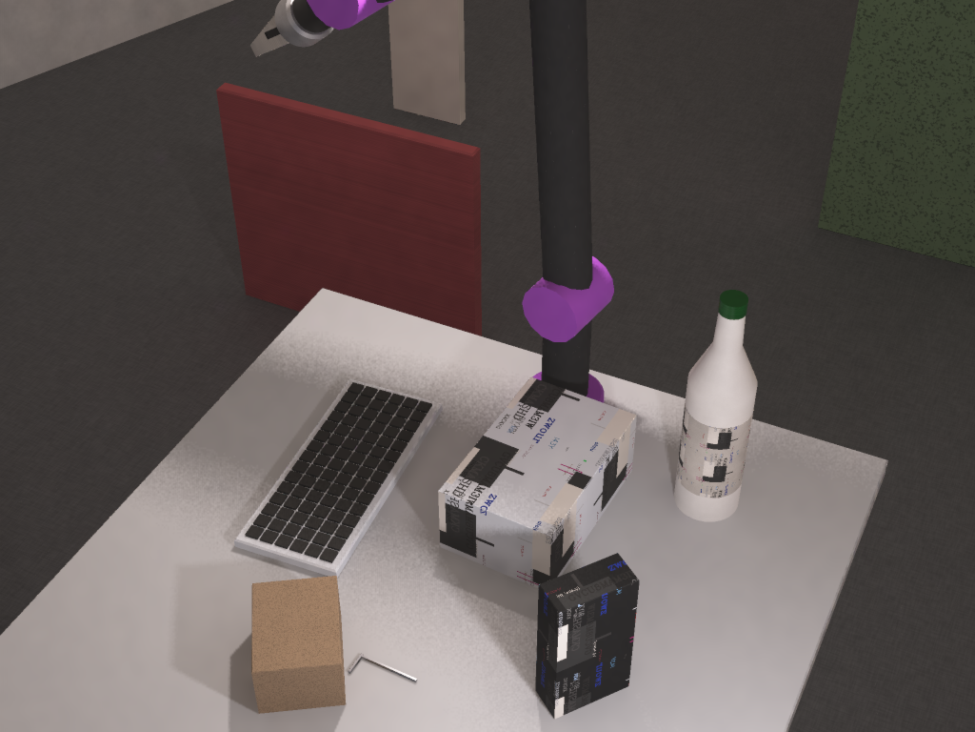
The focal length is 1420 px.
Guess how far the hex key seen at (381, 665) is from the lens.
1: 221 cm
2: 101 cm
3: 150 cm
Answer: 3
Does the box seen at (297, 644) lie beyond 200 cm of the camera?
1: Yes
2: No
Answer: 2
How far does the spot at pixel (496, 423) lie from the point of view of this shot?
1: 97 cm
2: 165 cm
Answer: 2
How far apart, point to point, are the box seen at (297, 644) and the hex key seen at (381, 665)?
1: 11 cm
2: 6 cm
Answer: 1
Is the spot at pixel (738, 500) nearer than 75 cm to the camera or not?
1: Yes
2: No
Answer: 2
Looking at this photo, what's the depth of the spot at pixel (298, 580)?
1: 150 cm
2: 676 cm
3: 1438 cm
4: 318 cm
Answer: 1
